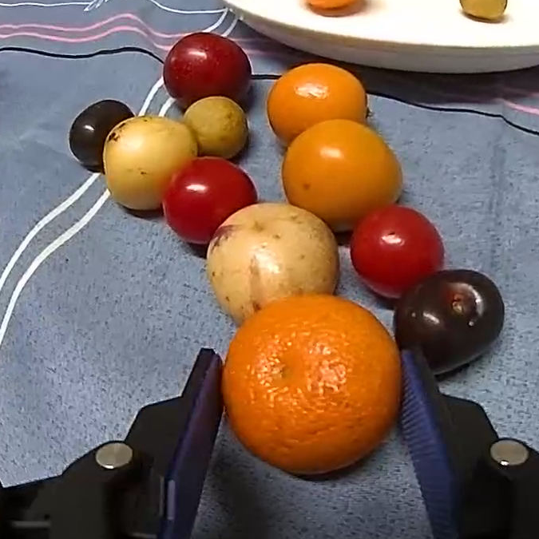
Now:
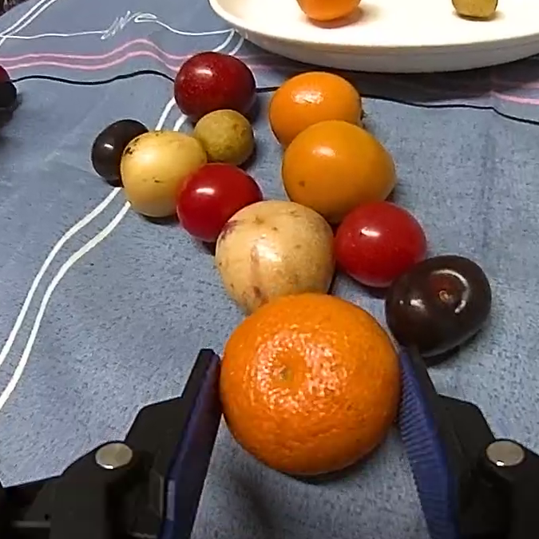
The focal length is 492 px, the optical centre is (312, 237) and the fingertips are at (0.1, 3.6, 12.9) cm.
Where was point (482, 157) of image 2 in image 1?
[490, 169]
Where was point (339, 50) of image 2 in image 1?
[341, 41]
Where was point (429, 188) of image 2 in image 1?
[433, 198]
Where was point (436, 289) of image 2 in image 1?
[448, 299]
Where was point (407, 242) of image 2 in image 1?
[421, 253]
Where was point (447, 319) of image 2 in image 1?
[457, 331]
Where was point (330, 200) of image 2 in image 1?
[334, 206]
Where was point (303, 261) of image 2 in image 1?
[308, 273]
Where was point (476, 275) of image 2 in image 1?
[489, 288]
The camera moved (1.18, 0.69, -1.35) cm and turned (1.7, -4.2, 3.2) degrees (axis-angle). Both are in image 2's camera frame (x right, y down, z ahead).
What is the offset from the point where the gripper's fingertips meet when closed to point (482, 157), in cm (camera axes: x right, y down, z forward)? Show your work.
In image 1: (490, 169)
Lens distortion: small
Corrected for the turn = (490, 169) rotated by (-1.7, 4.2, -3.2) degrees = (527, 171)
Shift in x = 527 − 482 = 45 px
Pixels from centre = 527 − 312 = 215 px
Depth = (focal length × move right − pixels from centre × move ahead) ÷ shift = (492 × 1.18 − 215 × (-1.35)) ÷ 45 = (580.56 − (-290.25)) ÷ 45 = 870.81 ÷ 45 = 19.4 cm
Right of the camera ≈ 7.1 cm
Down from the camera ≈ -3.3 cm
Offset = (right, down, depth) − fingertips = (7.1, -3.3, 19.4) − (0.1, 3.6, 12.9) = (7.0, -6.9, 6.5) cm
Would closing now pinch that exact spot? no
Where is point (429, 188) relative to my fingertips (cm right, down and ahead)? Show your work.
In image 1: (433, 198)
Lens distortion: small
Corrected for the turn = (433, 198) rotated by (-1.7, 4.2, -3.2) degrees = (470, 204)
Shift in x = 470 − 429 = 41 px
Pixels from centre = 470 − 312 = 158 px
Depth = (focal length × move right − pixels from centre × move ahead) ÷ shift = (492 × 1.18 − 158 × (-1.35)) ÷ 41 = (580.56 − (-213.3)) ÷ 41 = 793.86 ÷ 41 = 19.4 cm
Right of the camera = (x − centre x) × depth ÷ focal length = (429 − 312) × 19.4 ÷ 492 = 4.6 cm
Down from the camera = (y − centre y) × depth ÷ focal length = (188 − 237) × 19.4 ÷ 492 = -1.9 cm
Offset = (right, down, depth) − fingertips = (4.6, -1.9, 19.4) − (0.1, 3.6, 12.9) = (4.5, -5.5, 6.5) cm
Would closing now pinch that exact spot? no
